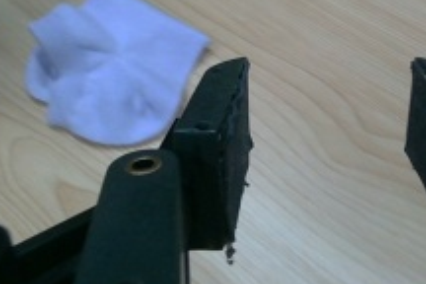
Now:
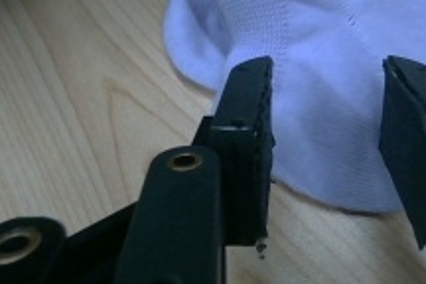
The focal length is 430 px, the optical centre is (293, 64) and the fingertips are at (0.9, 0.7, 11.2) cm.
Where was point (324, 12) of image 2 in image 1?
[104, 54]
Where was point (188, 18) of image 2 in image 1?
[38, 68]
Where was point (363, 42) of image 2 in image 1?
[124, 67]
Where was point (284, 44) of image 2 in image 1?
[86, 72]
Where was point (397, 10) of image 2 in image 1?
[145, 50]
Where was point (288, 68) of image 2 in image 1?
[88, 83]
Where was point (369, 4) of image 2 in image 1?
[129, 48]
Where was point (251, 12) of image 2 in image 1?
[66, 58]
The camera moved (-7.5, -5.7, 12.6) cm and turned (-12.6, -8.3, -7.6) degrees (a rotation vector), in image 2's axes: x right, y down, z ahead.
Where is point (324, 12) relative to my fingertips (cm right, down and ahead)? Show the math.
Same point in image 1: (104, 54)
Lens distortion: small
Corrected for the turn = (104, 54) rotated by (12.6, 8.3, 7.6) degrees = (178, -60)
Shift in x = 178 − 324 = -146 px
Pixels from centre = 178 − 293 = -115 px
Depth = (focal length × move right − pixels from centre × move ahead) / shift = (430 × (-7.5) − (-115) × 12.6) / (-146) = (-3225 − (-1449)) / (-146) = -1776 / (-146) = 12.2 cm
Right of the camera = (x − centre x) × depth / focal length = (324 − 293) × 12.2 / 430 = 0.9 cm
Down from the camera = (y − centre y) × depth / focal length = (12 − 64) × 12.2 / 430 = -1.5 cm
Offset = (right, down, depth) − fingertips = (0.9, -1.5, 12.2) − (0.9, 0.7, 11.2) = (0.0, -2.2, 1.0) cm
Between the fingers? maybe
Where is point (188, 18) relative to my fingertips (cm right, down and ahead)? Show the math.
Same point in image 1: (38, 68)
Lens distortion: small
Corrected for the turn = (38, 68) rotated by (12.6, 8.3, 7.6) degrees = (118, -53)
Shift in y = -53 − 18 = -71 px
Pixels from centre = -53 − 64 = -117 px
Depth = (focal length × move down − pixels from centre × move ahead) / shift = (430 × (-5.7) − (-117) × 12.6) / (-71) = (-2451 − (-1474.2)) / (-71) = -976.8 / (-71) = 13.8 cm
Right of the camera = (x − centre x) × depth / focal length = (188 − 293) × 13.8 / 430 = -3.4 cm
Down from the camera = (y − centre y) × depth / focal length = (18 − 64) × 13.8 / 430 = -1.5 cm
Offset = (right, down, depth) − fingertips = (-3.4, -1.5, 13.8) − (0.9, 0.7, 11.2) = (-4.3, -2.2, 2.6) cm
Between the fingers? no
